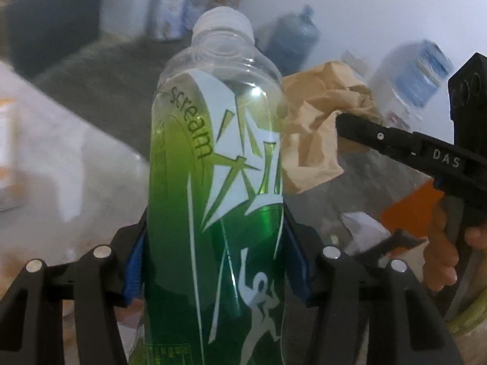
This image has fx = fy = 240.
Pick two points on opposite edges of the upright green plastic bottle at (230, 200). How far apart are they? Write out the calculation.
Actual size ≈ 4.7 cm
Edges: (148, 200), (282, 200)
Size in pixels = 282 - 148 = 134 px
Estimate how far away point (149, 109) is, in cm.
91.5
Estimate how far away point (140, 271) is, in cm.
7.4
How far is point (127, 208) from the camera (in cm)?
19.6
